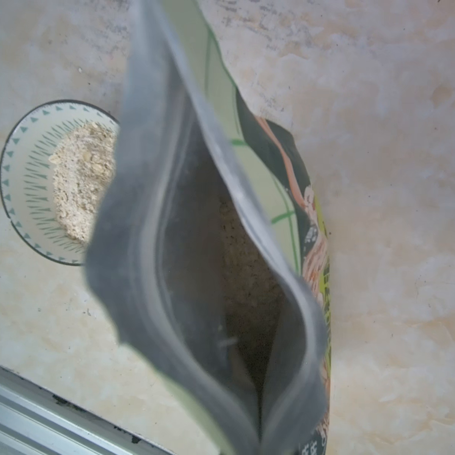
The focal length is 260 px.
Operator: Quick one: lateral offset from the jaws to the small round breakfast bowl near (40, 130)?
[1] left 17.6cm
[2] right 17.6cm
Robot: 1
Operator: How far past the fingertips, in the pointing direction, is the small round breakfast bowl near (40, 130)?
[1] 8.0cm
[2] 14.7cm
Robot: 2
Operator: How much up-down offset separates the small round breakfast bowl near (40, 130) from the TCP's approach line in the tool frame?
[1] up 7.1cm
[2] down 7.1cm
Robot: 1
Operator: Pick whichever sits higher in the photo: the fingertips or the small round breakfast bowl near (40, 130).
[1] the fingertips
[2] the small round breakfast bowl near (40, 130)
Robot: 2
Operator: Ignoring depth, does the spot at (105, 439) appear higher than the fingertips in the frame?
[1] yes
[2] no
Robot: 2
